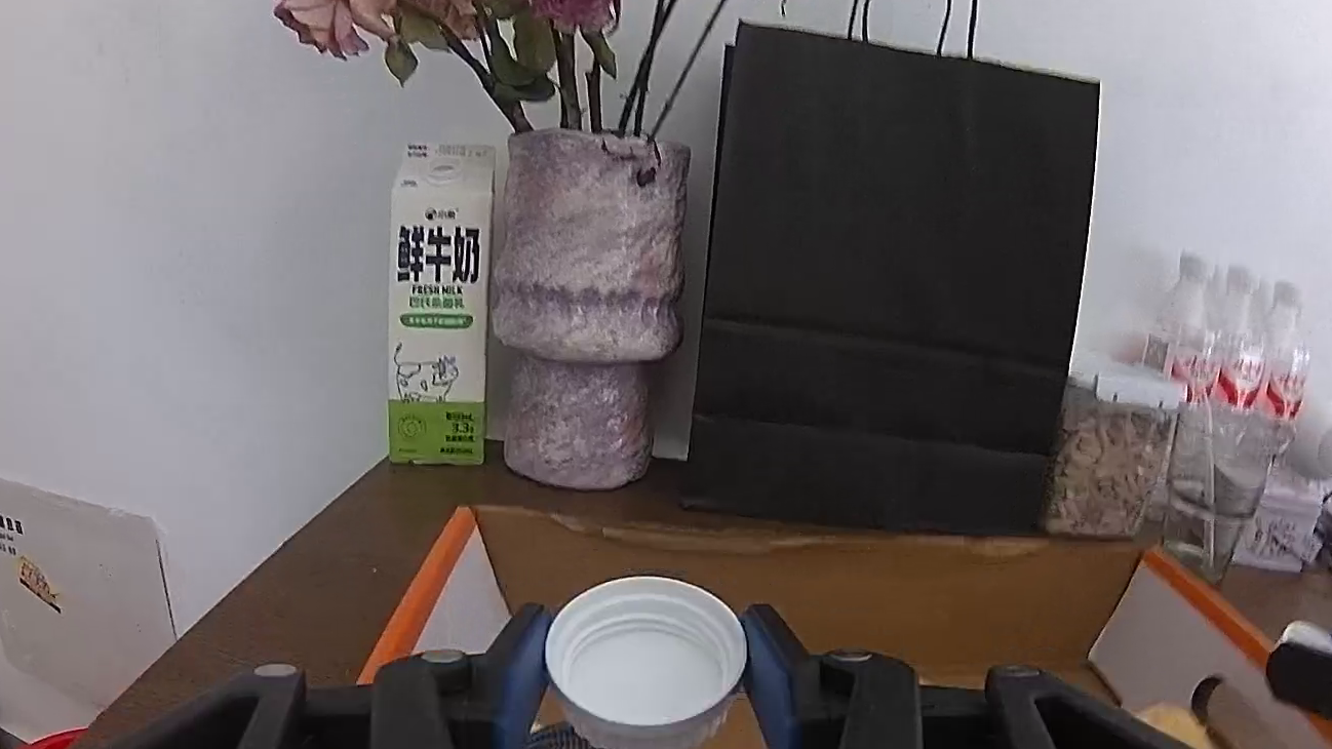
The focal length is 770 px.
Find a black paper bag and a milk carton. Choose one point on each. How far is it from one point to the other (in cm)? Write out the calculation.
Black paper bag: at (902, 203), depth: about 46.1 cm
Milk carton: at (446, 185), depth: about 50.0 cm
Difference in the image plane: about 30.4 cm
Depth difference = 50.0 - 46.1 = 3.9 cm
Straight-line distance = sqrt(difference in the image plane^2 + depth difference^2) = sqrt(30.4^2 + 3.9^2) = 30.6 cm
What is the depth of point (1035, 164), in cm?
43.3
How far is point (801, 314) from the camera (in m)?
0.48
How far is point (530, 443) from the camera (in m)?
0.54
